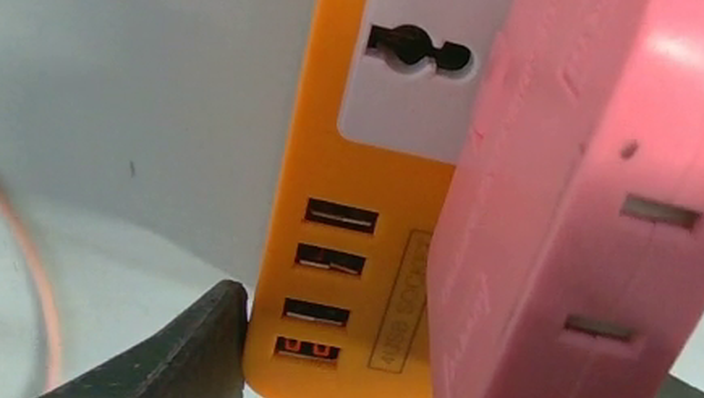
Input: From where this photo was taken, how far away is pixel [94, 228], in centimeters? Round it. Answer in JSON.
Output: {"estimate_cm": 16}
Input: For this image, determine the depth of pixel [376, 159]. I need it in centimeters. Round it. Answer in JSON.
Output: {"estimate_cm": 12}
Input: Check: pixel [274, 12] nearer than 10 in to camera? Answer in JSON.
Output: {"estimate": true}
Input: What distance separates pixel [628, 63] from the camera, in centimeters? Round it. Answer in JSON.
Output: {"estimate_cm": 6}
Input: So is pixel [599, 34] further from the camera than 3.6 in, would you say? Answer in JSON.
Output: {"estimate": false}
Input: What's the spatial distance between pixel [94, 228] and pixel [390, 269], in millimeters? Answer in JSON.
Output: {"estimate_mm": 76}
